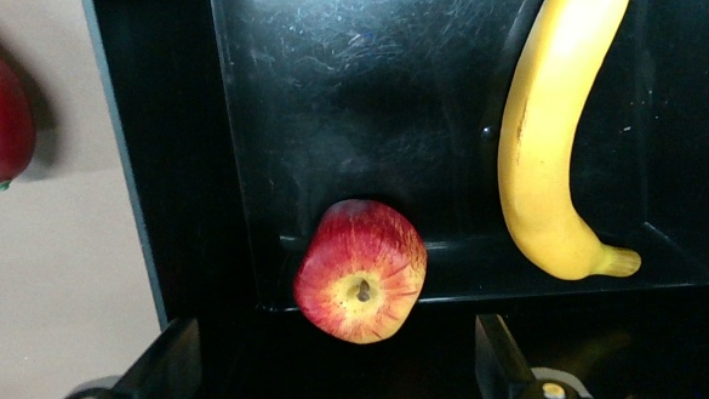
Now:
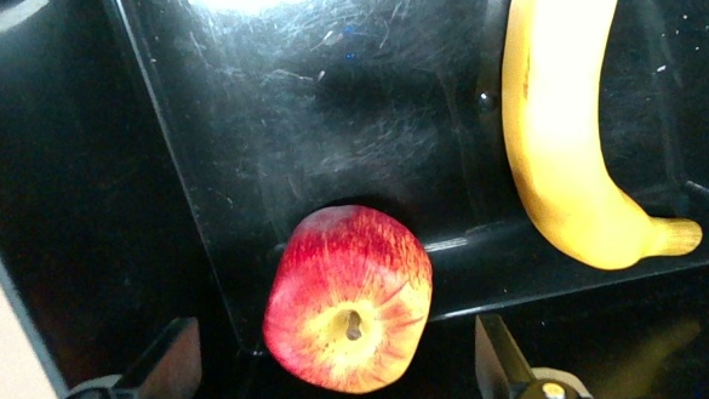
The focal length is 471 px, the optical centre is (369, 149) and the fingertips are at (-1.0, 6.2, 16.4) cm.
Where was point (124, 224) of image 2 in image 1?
[201, 189]
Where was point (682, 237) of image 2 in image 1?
[625, 262]
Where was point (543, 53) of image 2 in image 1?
[535, 107]
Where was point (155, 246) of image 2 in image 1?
[217, 209]
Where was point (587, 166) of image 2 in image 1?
[556, 196]
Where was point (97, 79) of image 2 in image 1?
[194, 72]
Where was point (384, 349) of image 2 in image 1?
[384, 311]
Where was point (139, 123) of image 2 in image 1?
[216, 111]
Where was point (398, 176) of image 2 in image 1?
[408, 183]
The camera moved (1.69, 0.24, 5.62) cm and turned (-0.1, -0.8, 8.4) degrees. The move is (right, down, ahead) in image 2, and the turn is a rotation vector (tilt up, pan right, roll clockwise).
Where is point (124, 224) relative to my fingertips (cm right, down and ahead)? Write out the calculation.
In image 1: (201, 189)
Lens distortion: small
Corrected for the turn = (201, 189) rotated by (0.1, 0.8, -8.4) degrees = (216, 211)
Shift in x = 216 − 124 = 92 px
Pixels from centre = 216 − 369 = -153 px
Depth = (focal length × move right − pixels from centre × move ahead) / shift = (471 × 1.69 − (-153) × 5.62) / 92 = (795.99 − (-859.86)) / 92 = 1655.85 / 92 = 18.0 cm
Right of the camera = (x − centre x) × depth / focal length = (124 − 369) × 18.0 / 471 = -9.4 cm
Down from the camera = (y − centre y) × depth / focal length = (224 − 149) × 18.0 / 471 = 2.9 cm
From the fingertips = (right, down, depth) − fingertips = (-9.4, 2.9, 18.0) − (-1.0, 6.2, 16.4) = (-8.4, -3.3, 1.6) cm
Is that point where the fingertips would close? no
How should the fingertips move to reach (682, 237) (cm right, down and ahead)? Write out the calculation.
In image 1: (625, 262)
Lens distortion: small
Corrected for the turn = (625, 262) rotated by (0.1, 0.8, -8.4) degrees = (647, 223)
Shift in x = 647 − 682 = -35 px
Pixels from centre = 647 − 369 = 278 px
Depth = (focal length × move right − pixels from centre × move ahead) / shift = (471 × 1.69 − 278 × 5.62) / (-35) = (795.99 − 1562.36) / (-35) = -766.37 / (-35) = 21.9 cm
Right of the camera ≈ 14.8 cm
Down from the camera ≈ 4.1 cm
From the fingertips = (right, down, depth) − fingertips = (14.8, 4.1, 21.9) − (-1.0, 6.2, 16.4) = (15.8, -2.1, 5.5) cm
Is that point where the fingertips would close? no
